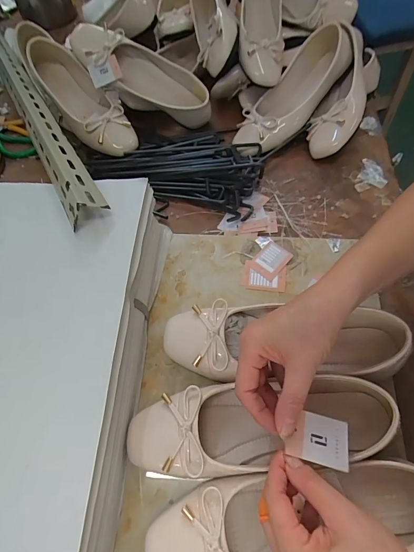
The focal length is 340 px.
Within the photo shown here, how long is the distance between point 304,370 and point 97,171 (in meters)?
0.446

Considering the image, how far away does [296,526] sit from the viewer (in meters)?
0.222

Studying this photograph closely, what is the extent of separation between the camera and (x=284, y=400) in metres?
0.267

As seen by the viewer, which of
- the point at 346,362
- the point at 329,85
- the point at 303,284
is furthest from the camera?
the point at 329,85

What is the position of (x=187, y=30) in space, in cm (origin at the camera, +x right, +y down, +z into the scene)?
(-3.5, -43.7, 60.0)

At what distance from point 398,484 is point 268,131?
1.584 ft

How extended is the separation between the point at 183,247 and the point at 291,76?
35.2 centimetres

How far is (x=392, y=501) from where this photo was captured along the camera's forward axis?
298 mm

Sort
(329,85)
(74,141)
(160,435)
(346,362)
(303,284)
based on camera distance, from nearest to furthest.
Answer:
(160,435), (346,362), (303,284), (329,85), (74,141)

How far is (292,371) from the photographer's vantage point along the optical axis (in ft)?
0.881

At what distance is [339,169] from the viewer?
518 mm

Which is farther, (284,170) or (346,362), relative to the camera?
(284,170)

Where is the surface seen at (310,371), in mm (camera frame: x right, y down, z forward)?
(82, 75, 265)

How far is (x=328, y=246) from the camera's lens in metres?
0.444

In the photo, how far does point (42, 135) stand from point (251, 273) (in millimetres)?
328

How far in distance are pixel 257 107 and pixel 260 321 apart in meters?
0.432

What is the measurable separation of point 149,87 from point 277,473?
63.8 cm

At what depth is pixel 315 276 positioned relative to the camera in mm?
426

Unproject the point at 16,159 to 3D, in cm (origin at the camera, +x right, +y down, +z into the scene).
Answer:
(-33.5, -20.5, 59.1)

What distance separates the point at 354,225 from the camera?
467mm

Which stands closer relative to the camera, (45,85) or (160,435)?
(160,435)

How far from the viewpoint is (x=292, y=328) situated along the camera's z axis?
0.275 meters

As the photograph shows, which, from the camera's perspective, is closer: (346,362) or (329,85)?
(346,362)
